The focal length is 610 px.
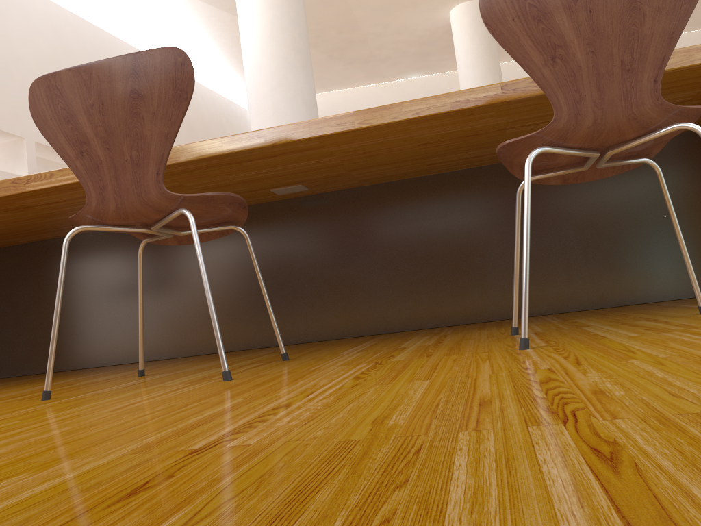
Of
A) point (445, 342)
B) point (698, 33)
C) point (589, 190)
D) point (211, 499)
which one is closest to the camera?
point (211, 499)

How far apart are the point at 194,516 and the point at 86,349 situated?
2373 millimetres

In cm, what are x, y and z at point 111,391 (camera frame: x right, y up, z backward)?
(-50, -27, -128)

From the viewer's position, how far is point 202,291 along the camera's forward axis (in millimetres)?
2402

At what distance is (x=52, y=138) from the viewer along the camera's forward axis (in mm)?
1313

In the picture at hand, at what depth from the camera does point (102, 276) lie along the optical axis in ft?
8.20

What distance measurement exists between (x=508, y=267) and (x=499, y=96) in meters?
0.82

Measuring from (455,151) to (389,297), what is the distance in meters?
0.61

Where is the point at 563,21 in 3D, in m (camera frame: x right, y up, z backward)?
(0.38, 0.43, -1.08)

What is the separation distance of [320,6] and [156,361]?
4550 millimetres

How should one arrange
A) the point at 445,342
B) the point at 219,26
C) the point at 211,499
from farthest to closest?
the point at 219,26
the point at 445,342
the point at 211,499

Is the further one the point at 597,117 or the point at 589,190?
the point at 589,190

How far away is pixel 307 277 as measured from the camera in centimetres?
231

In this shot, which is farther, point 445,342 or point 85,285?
point 85,285

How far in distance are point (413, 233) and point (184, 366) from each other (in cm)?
93

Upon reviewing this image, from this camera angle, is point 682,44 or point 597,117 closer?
point 597,117

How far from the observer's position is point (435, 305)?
7.23ft

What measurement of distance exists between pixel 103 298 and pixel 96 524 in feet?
7.55

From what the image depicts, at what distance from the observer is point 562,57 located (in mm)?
1093

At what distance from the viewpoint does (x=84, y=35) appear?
15.6ft

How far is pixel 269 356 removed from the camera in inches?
70.1

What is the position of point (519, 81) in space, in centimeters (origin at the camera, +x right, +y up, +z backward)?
(41, 44, -147)

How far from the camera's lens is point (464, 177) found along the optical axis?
2.20m
